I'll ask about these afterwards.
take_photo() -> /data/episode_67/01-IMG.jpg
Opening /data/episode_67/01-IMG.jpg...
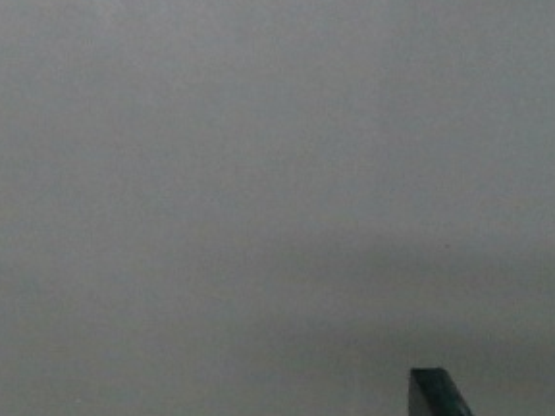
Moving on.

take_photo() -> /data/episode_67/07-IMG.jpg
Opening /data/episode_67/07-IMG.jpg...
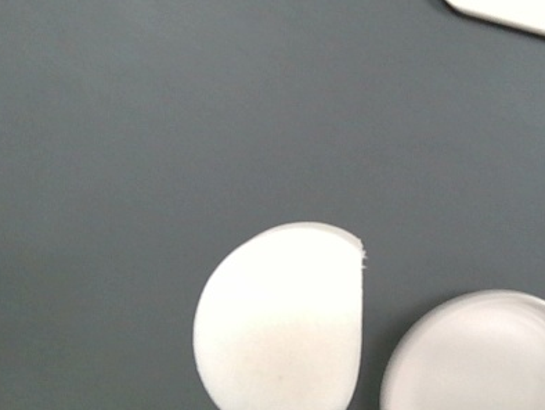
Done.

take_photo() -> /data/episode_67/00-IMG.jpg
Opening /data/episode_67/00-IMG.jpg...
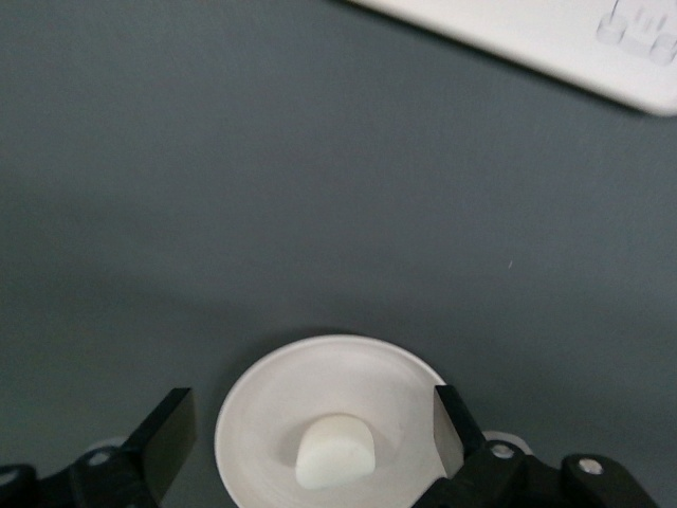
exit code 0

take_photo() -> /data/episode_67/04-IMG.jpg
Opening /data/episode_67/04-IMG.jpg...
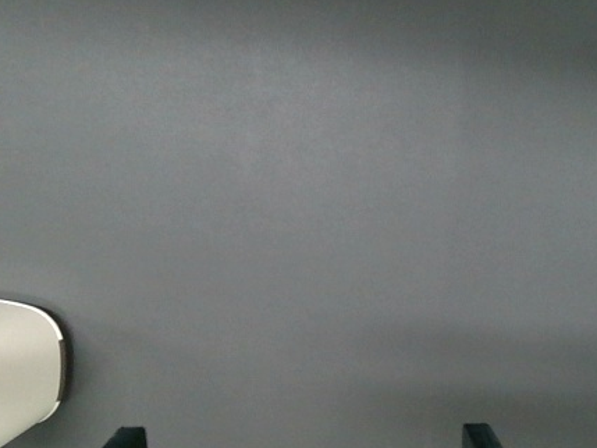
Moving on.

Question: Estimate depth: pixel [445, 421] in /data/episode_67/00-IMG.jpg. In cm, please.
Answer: 13.4cm

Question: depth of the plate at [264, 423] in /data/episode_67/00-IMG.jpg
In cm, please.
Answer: 34.0cm

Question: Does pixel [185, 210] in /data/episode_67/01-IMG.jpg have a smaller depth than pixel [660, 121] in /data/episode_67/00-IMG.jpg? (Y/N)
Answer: N

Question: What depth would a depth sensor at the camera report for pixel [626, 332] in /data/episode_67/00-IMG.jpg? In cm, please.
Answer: 33.6cm

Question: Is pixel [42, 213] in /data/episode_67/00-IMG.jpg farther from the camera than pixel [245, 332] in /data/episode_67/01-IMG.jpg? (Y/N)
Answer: N

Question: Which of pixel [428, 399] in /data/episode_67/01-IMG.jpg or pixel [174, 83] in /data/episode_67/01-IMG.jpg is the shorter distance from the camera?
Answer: pixel [428, 399] in /data/episode_67/01-IMG.jpg

